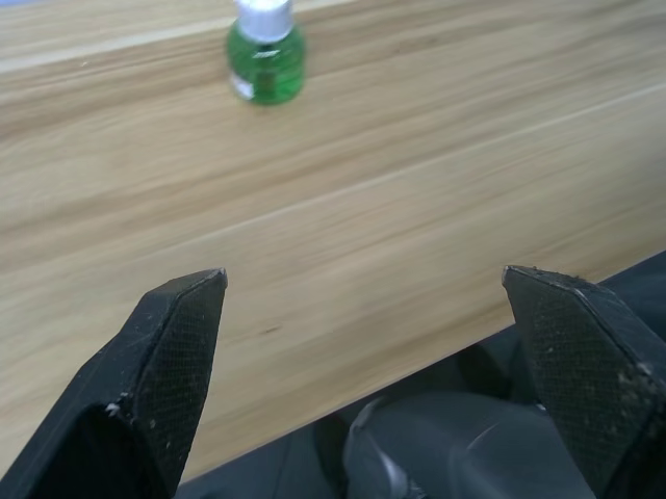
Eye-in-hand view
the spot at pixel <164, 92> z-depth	23 centimeters
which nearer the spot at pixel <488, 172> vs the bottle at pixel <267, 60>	the bottle at pixel <267, 60>
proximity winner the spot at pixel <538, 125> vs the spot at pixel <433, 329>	the spot at pixel <433, 329>
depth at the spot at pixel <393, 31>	27 centimeters
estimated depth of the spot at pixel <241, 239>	21 centimeters
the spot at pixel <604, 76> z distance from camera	29 centimeters
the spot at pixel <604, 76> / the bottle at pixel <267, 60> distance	25 centimeters
